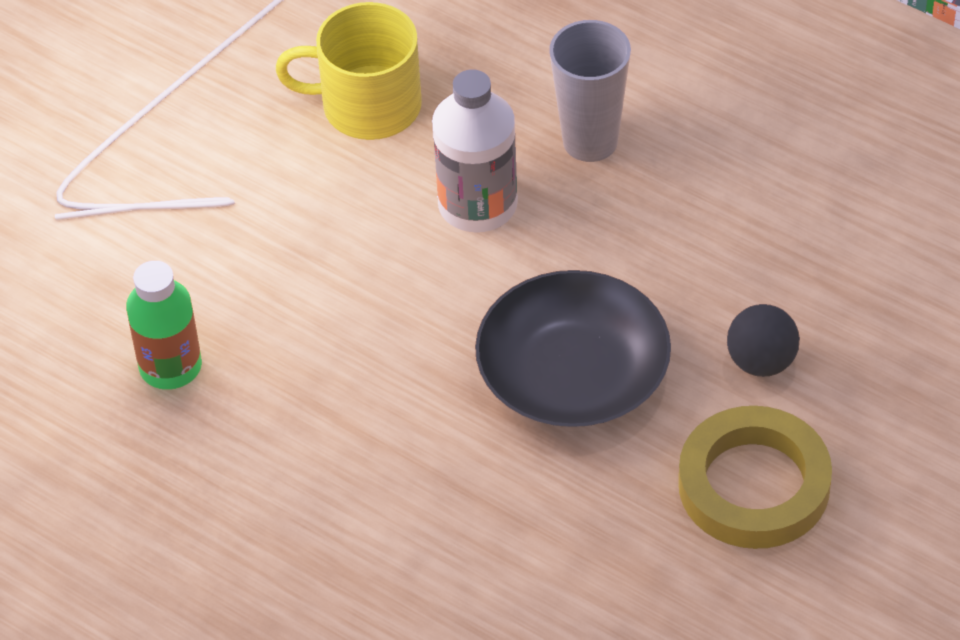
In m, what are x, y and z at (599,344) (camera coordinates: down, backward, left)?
(0.019, -2.329, -0.095)

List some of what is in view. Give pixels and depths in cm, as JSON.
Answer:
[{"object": "mug", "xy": [363, 70], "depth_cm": 251.5}]

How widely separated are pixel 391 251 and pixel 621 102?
0.735 ft

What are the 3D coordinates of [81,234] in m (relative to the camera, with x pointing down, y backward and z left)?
(-0.070, -2.420, 0.328)

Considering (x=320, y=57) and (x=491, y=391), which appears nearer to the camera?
(x=491, y=391)

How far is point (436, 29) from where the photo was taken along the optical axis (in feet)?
8.36

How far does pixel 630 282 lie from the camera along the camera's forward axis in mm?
2371

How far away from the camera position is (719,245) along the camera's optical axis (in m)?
2.39

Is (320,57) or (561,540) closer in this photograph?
(561,540)

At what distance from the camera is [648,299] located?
2.32 m

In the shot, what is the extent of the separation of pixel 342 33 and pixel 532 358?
1.144ft

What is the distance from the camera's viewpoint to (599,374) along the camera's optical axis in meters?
2.31

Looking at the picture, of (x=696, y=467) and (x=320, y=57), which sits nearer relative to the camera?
(x=696, y=467)

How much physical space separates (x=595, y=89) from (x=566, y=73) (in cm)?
2.7

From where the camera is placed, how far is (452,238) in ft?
7.89

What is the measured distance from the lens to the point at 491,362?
2304 mm

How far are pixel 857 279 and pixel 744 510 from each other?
260 mm

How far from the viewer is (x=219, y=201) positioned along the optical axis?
7.972ft
